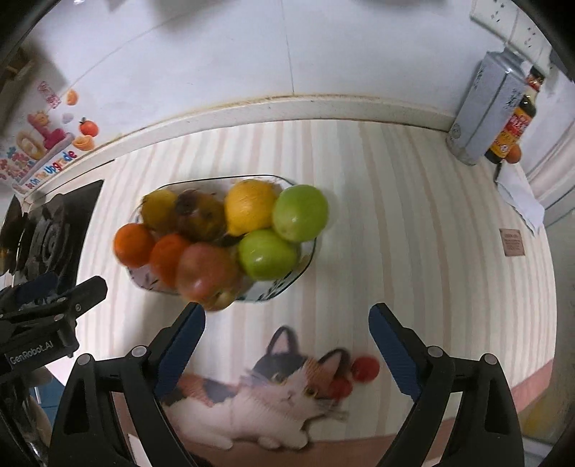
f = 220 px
Input: So between the green apple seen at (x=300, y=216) and the small red tomato seen at (x=366, y=367), which one is the smaller item in reality?
Output: the small red tomato
Input: In the image, should the green apple move up or down to reach the small red tomato seen at (x=366, y=367)?
Output: down
